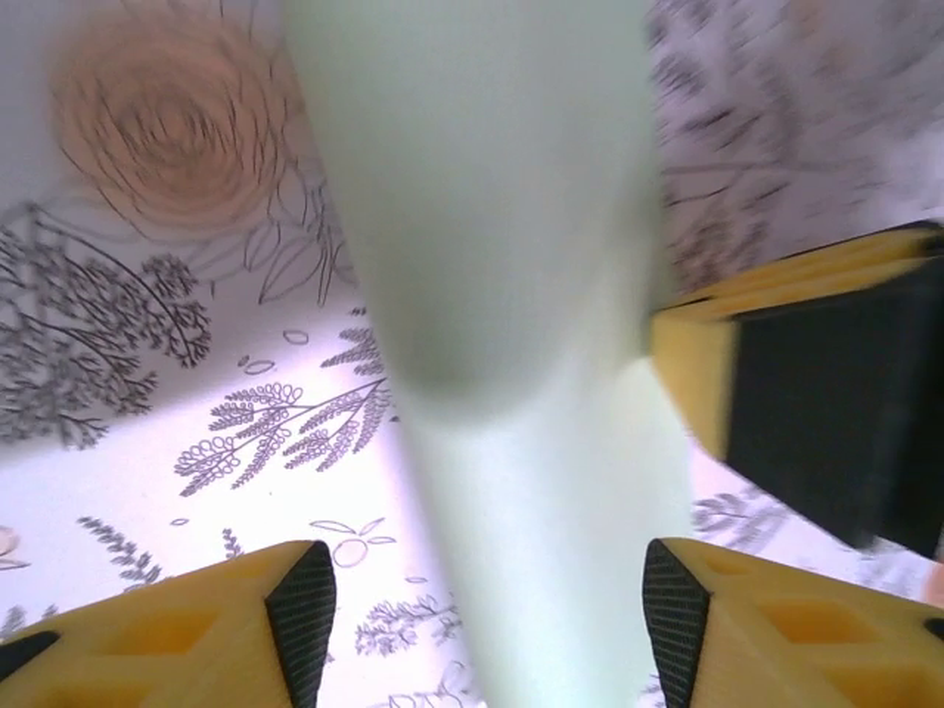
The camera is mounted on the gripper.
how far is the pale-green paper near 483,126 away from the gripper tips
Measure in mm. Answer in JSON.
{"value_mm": 93}
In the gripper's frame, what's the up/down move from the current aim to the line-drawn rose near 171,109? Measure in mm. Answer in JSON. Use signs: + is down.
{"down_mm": -67}
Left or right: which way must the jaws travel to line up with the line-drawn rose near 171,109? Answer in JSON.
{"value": "left"}
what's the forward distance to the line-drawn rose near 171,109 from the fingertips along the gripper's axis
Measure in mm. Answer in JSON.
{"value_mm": 47}
